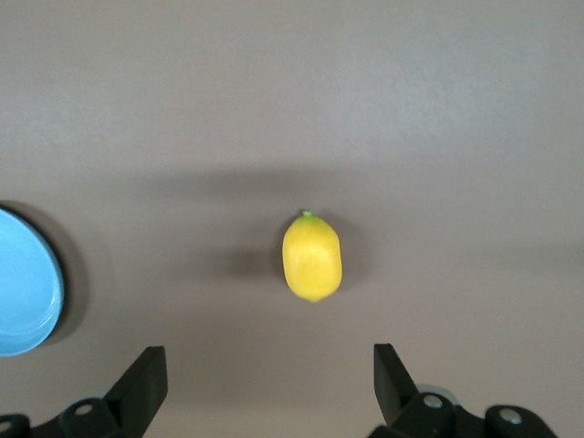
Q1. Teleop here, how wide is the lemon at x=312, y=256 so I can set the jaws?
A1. 5.8 cm

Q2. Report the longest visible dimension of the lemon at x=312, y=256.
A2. 9.2 cm

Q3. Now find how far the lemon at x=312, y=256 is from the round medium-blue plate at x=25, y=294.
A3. 37.3 cm

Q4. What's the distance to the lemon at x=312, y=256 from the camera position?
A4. 33.6 cm

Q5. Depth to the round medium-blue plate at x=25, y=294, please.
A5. 43.8 cm

